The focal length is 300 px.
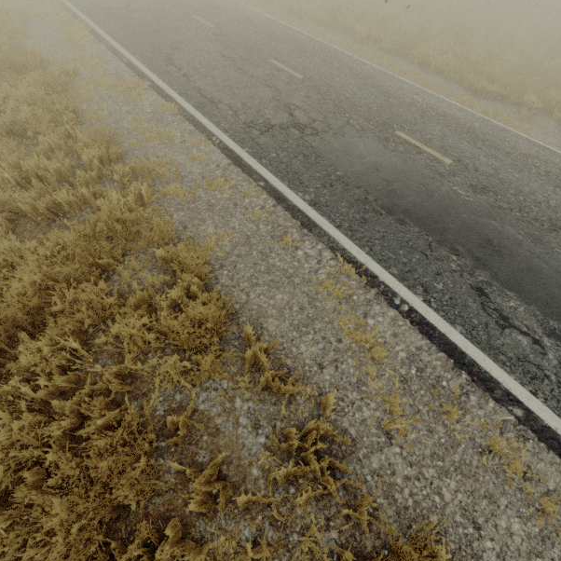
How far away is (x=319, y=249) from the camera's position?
4725 mm

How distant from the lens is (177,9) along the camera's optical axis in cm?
1164

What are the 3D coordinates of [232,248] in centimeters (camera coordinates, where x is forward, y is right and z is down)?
(461, -74, -50)

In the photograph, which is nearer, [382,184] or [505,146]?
[382,184]

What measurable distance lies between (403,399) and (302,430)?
4.11ft

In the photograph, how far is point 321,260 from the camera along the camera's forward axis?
4.61 metres

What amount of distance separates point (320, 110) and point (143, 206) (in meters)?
5.02

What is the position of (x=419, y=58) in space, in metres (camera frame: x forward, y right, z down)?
(11.28, 5.26, -8.40)

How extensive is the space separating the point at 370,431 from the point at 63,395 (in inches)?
131

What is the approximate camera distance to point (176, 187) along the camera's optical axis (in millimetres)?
5341

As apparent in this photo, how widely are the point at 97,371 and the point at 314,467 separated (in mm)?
2554

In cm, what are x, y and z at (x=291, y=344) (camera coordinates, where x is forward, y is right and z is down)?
(372, 13, 80)

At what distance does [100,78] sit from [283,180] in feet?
20.5

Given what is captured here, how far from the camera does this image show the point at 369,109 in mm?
7699

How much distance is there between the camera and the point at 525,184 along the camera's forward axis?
6213 millimetres

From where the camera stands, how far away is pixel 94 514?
2.30m

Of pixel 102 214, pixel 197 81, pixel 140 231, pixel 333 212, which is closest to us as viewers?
pixel 102 214

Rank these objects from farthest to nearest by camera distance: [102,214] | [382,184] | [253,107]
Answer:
[253,107] > [382,184] > [102,214]

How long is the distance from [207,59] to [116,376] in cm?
938

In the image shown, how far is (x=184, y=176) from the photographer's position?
5.60 metres

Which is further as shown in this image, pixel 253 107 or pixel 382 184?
pixel 253 107

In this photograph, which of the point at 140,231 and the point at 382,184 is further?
the point at 382,184

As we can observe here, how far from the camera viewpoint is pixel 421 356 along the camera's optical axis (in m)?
3.78
